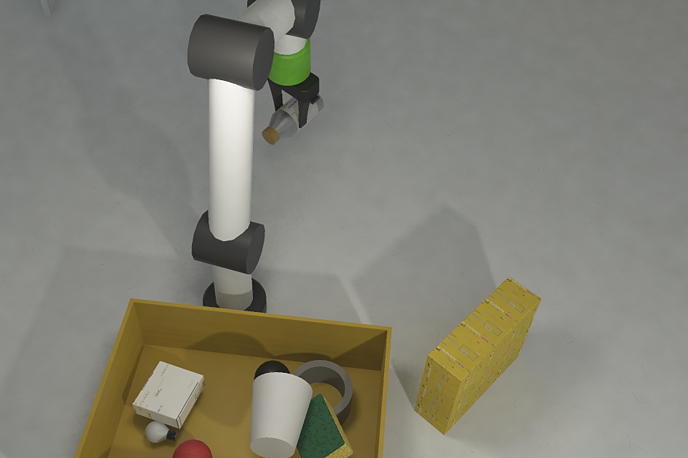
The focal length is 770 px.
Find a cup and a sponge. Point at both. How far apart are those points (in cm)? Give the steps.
Cup: at (278, 413), depth ≈ 103.2 cm
Sponge: at (322, 433), depth ≈ 106.3 cm
Offset across the image ≈ 6.8 cm
Depth offset = 106.3 - 103.2 = 3.1 cm
Total distance = √(offset across the image² + depth offset²) = √(6.8² + 3.1²) = 7.5 cm
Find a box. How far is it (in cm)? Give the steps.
Location: (169, 394)
Opposite edges: (154, 419), (183, 368)
Apparent size = √((183 - 154)² + (419 - 368)²) = 59 px
True size ≈ 8.6 cm
Distance = focal length × true size / apparent size = 770 × 8.6 / 59 = 112.2 cm
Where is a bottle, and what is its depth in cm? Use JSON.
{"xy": [288, 120], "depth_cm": 132.3}
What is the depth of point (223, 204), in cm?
110.1
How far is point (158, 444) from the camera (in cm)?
114.4
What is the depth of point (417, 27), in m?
1.90
